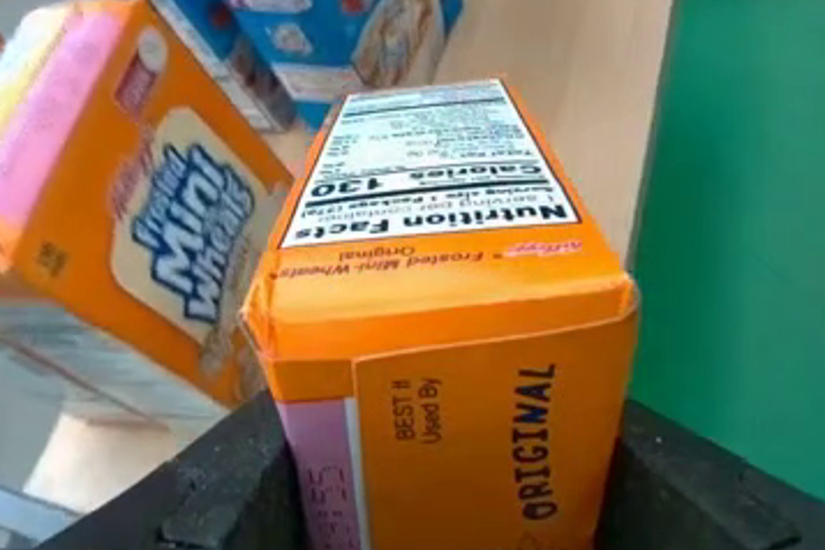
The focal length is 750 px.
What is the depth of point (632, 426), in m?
0.084
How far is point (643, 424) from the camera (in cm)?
8.4
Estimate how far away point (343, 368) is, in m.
0.075
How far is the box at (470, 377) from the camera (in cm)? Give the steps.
Real size ≈ 3.6 cm
Edges: (266, 377), (627, 377)
Size in the image = 627 − 266 = 361 px
Distance from the camera = focal length × real size / size in the image = 750 × 3.6 / 361 = 7.5 cm
